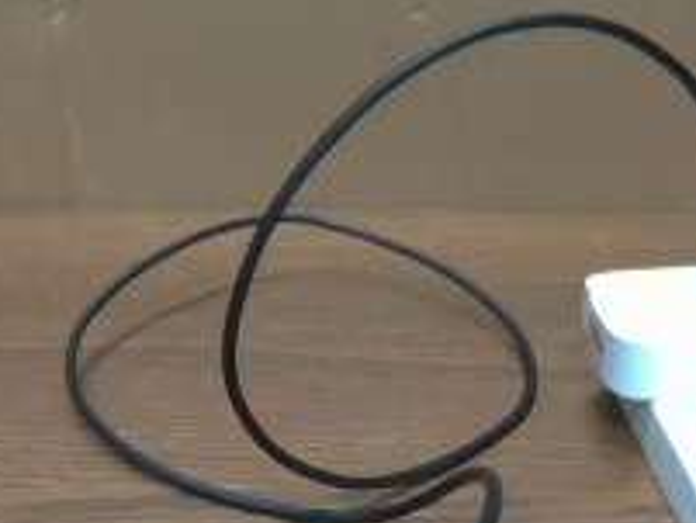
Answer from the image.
Question: Checking: how far is the spot at pixel (625, 406) from my camera right now?
Options: 437 mm | 1571 mm | 829 mm | 2977 mm
Answer: 437 mm

Question: Tell me the distance from the camera to the spot at pixel (545, 327).
Options: 281 mm | 512 mm
Answer: 512 mm

Question: What is the direct line distance between the spot at pixel (299, 299) and the spot at pixel (545, 327)?
Options: 245 mm | 518 mm | 116 mm | 1098 mm
Answer: 116 mm

